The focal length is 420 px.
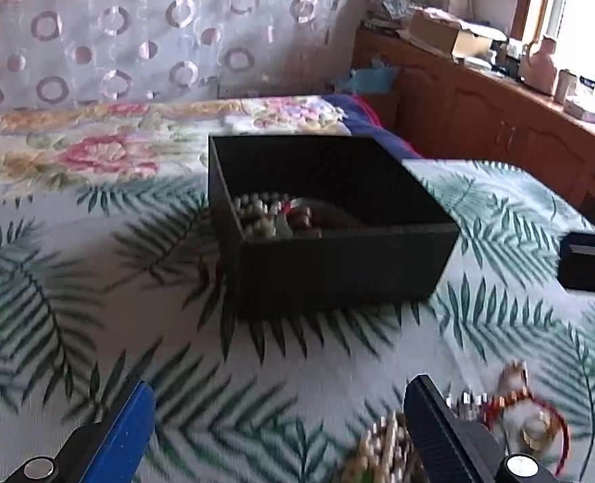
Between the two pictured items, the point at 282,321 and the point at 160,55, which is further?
the point at 160,55

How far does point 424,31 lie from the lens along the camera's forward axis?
1.711 meters

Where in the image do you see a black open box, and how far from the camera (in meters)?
(335, 248), 0.206 meters

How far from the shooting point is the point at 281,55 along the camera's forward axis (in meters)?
2.025

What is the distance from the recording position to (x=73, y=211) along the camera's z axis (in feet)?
0.937

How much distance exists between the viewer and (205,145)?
1.094m

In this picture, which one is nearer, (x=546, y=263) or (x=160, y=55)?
(x=546, y=263)

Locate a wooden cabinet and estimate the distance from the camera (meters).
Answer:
[518, 113], 1.340 meters

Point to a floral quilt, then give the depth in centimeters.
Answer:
(118, 146), 103.2 centimeters

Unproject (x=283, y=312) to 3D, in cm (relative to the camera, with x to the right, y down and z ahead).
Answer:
(-0.7, 3.9, 22.5)

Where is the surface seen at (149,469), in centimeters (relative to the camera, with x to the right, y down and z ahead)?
(-6.1, 9.4, 14.7)

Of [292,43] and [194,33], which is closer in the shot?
[194,33]

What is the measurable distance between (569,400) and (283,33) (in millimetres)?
2123

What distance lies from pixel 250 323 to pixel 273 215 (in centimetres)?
7.5

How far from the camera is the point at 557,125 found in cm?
120.0

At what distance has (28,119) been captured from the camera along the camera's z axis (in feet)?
3.583

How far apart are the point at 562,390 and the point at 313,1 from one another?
2.163 m

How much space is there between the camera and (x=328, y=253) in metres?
0.207

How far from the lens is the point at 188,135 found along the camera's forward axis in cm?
114.4

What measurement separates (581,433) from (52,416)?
283 mm

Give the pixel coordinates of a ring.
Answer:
(532,417)
